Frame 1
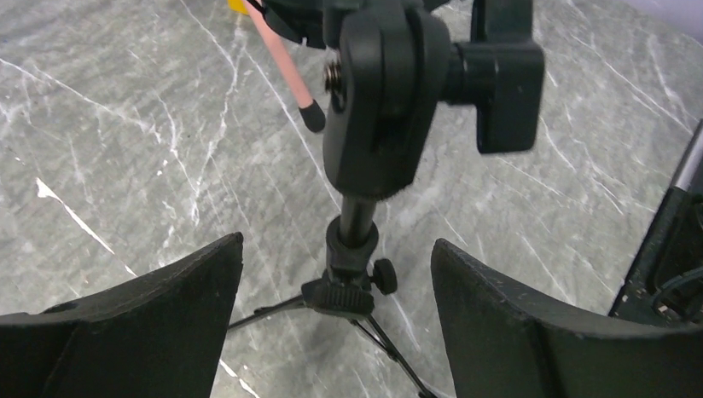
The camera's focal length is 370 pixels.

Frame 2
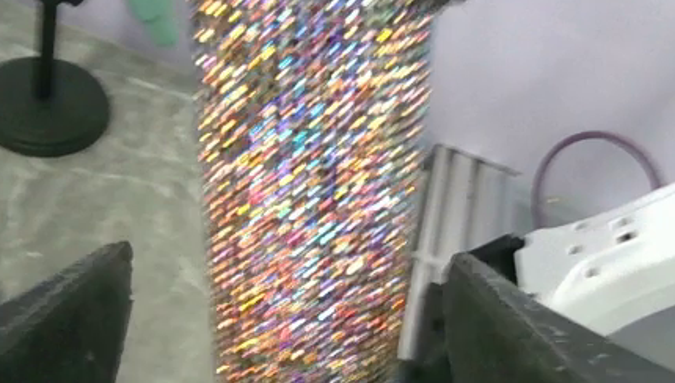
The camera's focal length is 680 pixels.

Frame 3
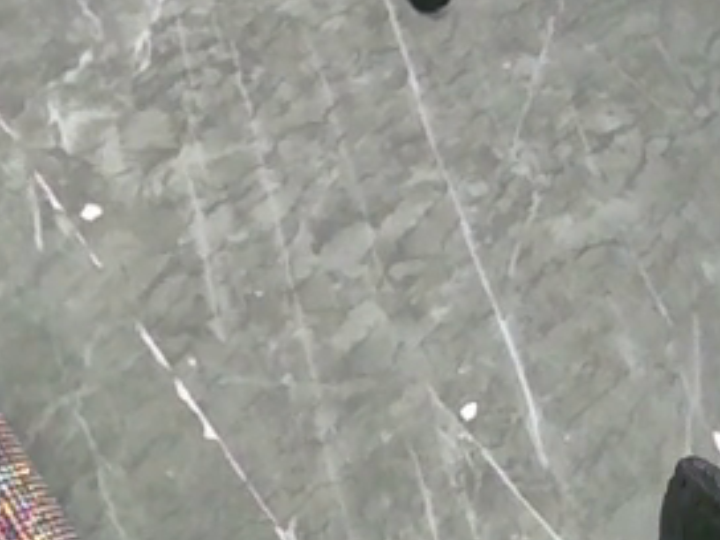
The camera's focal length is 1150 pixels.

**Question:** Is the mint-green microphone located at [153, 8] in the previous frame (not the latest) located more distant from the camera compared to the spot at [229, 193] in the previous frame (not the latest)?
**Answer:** yep

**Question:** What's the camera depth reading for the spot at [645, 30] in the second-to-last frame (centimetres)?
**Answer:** 59.9

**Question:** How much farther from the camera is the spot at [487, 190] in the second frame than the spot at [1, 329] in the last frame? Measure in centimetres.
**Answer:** 36.0

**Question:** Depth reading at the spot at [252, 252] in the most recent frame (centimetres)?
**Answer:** 39.2

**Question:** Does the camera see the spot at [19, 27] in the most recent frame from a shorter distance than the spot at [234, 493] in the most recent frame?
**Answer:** nope

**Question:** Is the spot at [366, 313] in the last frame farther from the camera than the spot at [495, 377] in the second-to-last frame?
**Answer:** yep

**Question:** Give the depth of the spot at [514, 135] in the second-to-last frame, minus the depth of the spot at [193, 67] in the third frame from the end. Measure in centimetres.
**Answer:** 33.9

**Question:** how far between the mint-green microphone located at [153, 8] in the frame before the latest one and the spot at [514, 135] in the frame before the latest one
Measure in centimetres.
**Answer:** 38.3

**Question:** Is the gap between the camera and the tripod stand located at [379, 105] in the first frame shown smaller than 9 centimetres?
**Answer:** yep

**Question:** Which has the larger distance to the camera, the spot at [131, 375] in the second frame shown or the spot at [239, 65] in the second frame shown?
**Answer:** spot at [131, 375] in the second frame shown

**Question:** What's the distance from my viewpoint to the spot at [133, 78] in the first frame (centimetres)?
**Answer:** 35.5

